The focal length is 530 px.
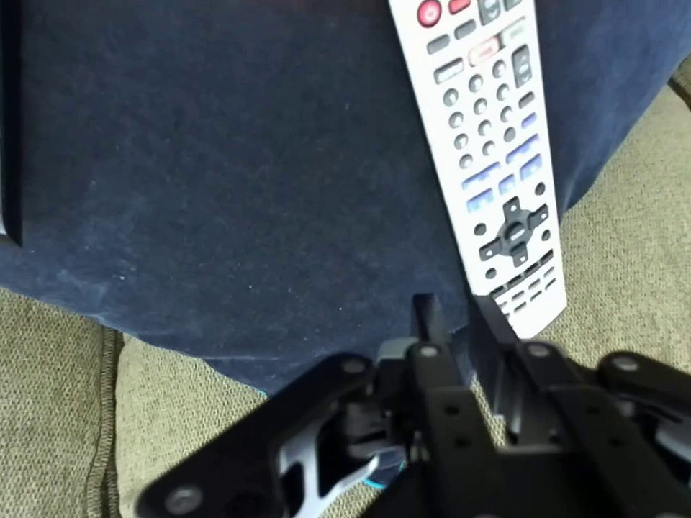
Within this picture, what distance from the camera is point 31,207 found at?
0.223m

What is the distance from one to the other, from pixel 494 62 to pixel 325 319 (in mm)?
136

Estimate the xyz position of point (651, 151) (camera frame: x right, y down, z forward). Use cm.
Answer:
(26.2, -9.2, 44.4)

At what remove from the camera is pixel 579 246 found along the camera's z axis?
0.390 metres

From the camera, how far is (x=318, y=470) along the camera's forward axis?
4.39 inches

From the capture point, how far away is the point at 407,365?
4.87 inches

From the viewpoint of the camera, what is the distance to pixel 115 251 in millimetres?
239

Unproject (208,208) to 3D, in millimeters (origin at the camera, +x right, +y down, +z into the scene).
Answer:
(-57, -21, 222)

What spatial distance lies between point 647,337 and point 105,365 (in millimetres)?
407

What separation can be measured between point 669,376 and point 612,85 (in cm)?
14.8

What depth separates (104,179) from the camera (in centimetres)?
21.4

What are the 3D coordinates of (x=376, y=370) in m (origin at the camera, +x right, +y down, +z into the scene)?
(0.007, 0.026, 0.120)

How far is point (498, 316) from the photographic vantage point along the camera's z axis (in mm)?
149

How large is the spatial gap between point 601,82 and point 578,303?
0.200m

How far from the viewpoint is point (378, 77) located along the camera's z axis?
0.194 meters

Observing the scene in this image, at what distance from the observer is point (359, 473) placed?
0.395ft

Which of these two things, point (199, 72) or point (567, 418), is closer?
point (567, 418)

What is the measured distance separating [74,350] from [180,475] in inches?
14.61

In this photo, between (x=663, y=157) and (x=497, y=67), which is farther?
(x=663, y=157)

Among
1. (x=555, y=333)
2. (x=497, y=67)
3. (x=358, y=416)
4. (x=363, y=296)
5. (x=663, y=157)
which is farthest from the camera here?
(x=663, y=157)

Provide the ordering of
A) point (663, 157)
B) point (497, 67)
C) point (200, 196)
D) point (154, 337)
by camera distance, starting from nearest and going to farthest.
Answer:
point (497, 67) → point (200, 196) → point (154, 337) → point (663, 157)

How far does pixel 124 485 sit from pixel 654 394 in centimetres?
38.2

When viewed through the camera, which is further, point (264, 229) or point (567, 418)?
point (264, 229)
